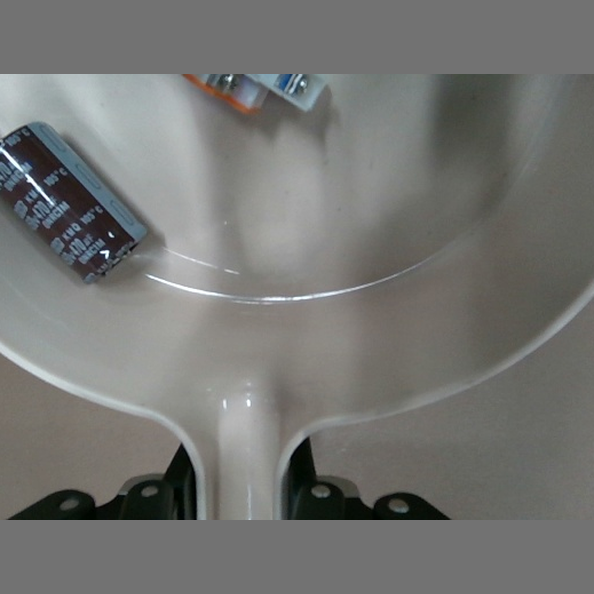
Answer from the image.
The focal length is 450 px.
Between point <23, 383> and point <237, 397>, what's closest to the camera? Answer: Point <237, 397>.
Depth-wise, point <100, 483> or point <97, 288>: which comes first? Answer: Point <97, 288>.
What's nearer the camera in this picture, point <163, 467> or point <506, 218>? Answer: Point <506, 218>.
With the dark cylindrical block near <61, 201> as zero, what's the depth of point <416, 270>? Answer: 1.0 inches.
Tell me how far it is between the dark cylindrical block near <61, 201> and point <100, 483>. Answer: 6.3 inches.
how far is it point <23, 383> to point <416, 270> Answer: 7.4 inches.
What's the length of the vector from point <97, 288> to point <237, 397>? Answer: 2.6 inches.
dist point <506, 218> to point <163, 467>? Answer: 7.7 inches.
